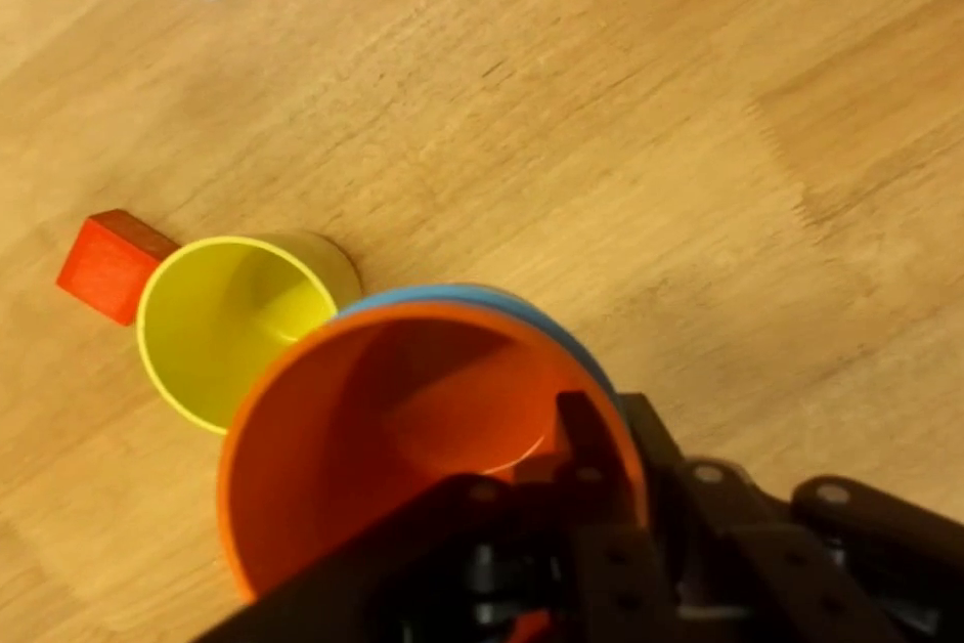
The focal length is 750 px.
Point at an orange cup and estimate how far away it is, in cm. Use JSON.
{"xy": [404, 401], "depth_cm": 22.1}
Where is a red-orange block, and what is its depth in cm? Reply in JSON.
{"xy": [122, 248], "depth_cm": 32.6}
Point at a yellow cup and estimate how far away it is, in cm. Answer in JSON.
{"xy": [241, 292], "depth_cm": 34.6}
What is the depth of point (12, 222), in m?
0.36
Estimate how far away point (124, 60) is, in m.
0.33
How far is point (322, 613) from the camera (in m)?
0.09
